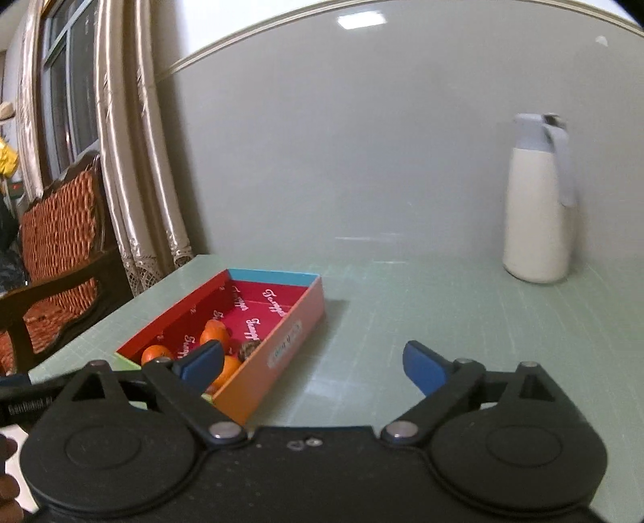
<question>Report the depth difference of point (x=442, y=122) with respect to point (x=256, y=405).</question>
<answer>185 millimeters.</answer>
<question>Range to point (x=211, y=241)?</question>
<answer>789 millimeters.</answer>
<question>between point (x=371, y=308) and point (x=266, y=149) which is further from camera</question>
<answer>Point (x=266, y=149).</answer>
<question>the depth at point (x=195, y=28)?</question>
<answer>548 millimeters.</answer>
